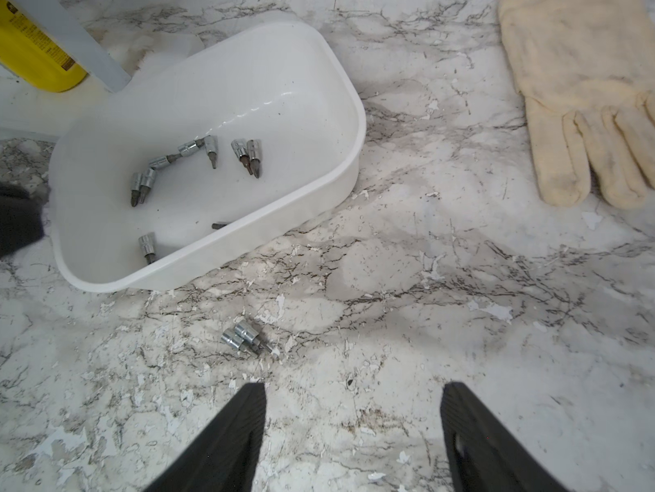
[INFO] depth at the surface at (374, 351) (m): 0.21
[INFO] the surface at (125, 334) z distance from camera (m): 0.26
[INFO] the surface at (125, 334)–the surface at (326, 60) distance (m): 0.28
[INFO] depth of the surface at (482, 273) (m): 0.21
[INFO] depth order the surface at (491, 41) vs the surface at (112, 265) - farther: surface at (491, 41)
